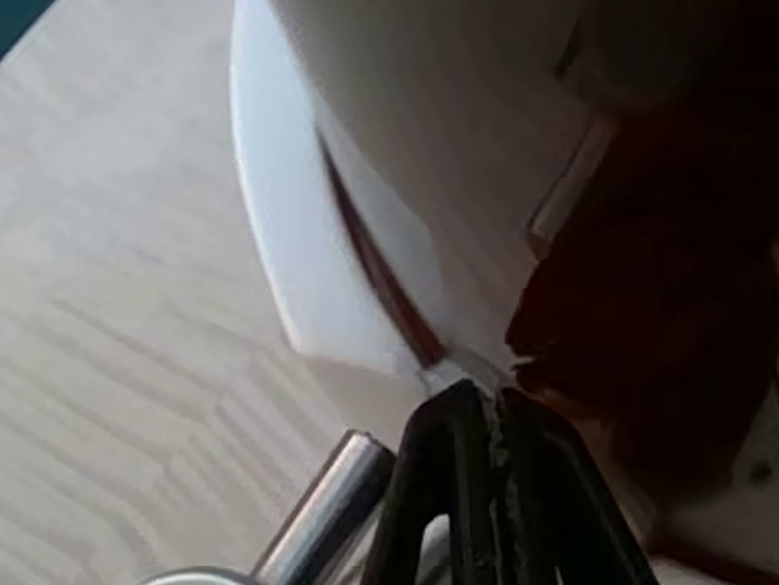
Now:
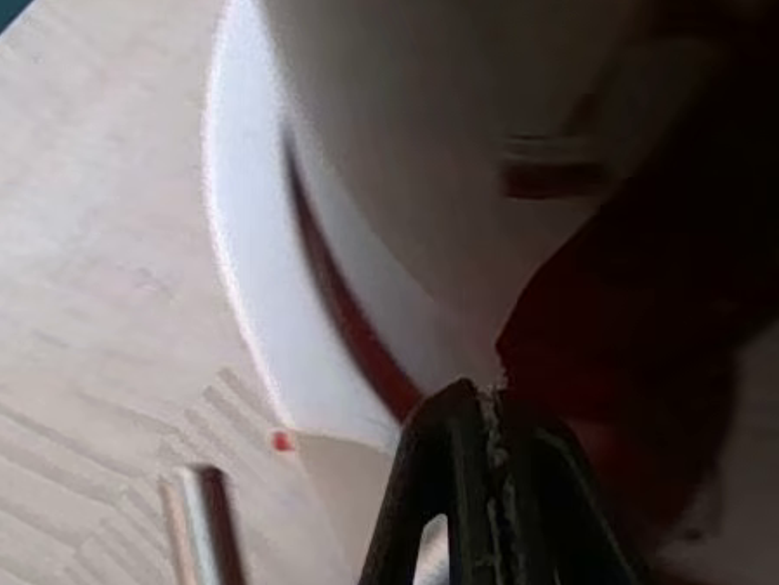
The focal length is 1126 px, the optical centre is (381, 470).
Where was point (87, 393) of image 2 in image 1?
[180, 310]
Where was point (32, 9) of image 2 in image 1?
out of view
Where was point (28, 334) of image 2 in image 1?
[125, 250]
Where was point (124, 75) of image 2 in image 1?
out of view
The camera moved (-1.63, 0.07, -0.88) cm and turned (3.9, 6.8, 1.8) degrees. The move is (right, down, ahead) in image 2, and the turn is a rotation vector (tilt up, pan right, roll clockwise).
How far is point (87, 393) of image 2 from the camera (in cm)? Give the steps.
In image 1: (180, 310)
Lens distortion: small
Corrected for the turn = (180, 310) rotated by (-3.9, -6.8, -1.8) degrees = (37, 393)
Shift in x = 37 - 87 = -50 px
Pixels from centre = 37 - 381 = -344 px
Depth = (focal length * move right - pixels from centre * move ahead) / shift = (1126 * (-1.63) - (-344) * (-0.88)) / (-50) = (-1835.38 - 302.72) / (-50) = -2138.1 / (-50) = 42.8 cm
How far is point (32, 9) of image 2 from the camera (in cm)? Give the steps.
In image 1: out of view, so can't triangulate
Depth: about 50.6 cm
